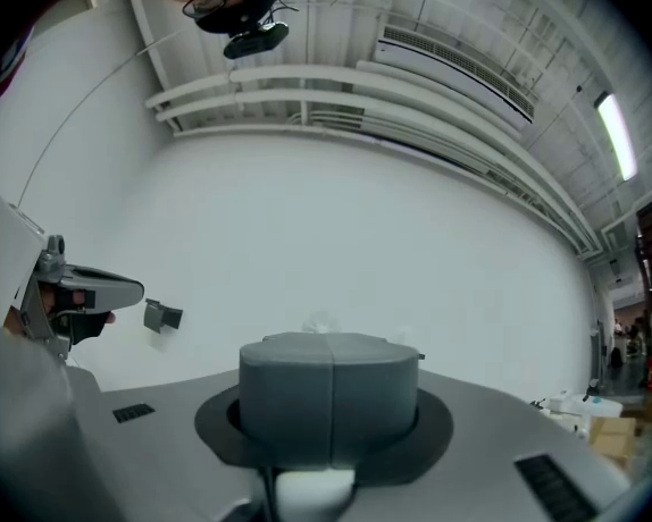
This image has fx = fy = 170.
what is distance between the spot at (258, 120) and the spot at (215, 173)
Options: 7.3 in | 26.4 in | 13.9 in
26.4 in
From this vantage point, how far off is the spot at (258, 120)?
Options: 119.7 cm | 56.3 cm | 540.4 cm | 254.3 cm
119.7 cm
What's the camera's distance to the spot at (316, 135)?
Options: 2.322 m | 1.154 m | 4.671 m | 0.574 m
1.154 m
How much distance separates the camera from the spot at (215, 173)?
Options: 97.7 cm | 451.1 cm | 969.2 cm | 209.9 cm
97.7 cm
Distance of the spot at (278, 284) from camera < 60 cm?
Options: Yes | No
No
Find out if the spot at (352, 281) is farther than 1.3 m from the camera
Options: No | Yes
No
